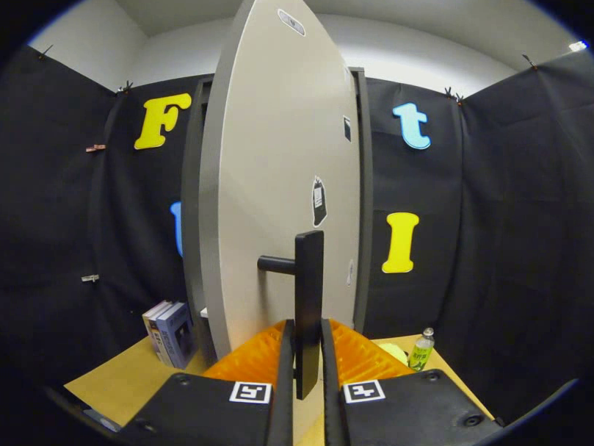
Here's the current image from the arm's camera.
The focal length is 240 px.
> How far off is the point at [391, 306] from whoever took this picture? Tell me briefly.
Relative to the camera, the point at [391, 306] sits at a depth of 105 cm.
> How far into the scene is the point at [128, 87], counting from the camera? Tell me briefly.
In this image, the depth of the point at [128, 87] is roughly 91 cm.
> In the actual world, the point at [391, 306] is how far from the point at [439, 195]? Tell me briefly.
The point at [439, 195] lies at a distance from the point at [391, 306] of about 66 cm.
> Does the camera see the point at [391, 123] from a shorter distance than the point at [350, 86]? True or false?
False
